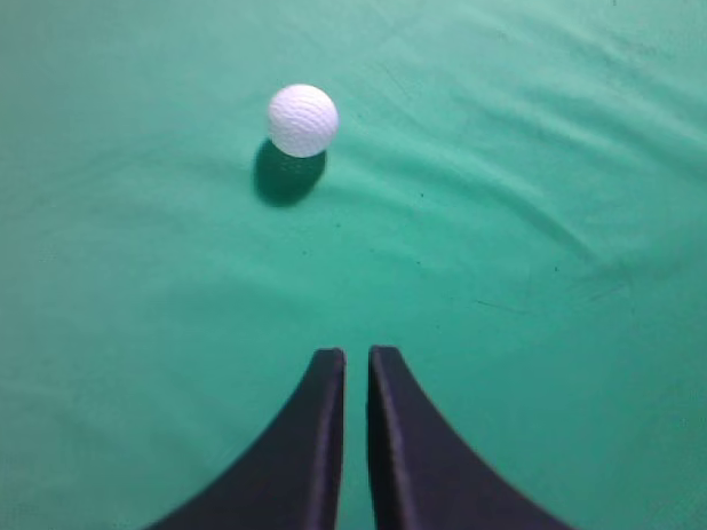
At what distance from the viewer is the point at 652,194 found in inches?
13.69

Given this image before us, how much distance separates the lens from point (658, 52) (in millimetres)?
382

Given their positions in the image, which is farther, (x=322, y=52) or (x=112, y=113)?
(x=322, y=52)

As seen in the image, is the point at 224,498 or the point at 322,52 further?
the point at 322,52

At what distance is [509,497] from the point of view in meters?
0.071

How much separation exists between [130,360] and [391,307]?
13.8 centimetres

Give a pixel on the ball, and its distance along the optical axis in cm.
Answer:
(301,119), 30.1 cm

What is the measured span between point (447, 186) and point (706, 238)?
6.25 inches

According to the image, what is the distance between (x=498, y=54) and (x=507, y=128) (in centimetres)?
5.6

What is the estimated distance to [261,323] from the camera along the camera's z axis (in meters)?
0.301

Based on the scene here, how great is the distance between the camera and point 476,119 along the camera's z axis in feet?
1.155

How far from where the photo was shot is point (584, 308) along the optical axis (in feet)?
1.054

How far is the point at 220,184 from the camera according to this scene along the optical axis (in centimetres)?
32.2

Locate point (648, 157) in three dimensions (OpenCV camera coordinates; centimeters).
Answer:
(18.5, -6.8, 35.5)

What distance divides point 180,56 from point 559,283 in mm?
266

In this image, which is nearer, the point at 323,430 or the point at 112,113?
the point at 323,430

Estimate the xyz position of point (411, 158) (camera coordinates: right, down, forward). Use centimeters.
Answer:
(3.5, -6.5, 33.9)

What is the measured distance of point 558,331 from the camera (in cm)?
31.6
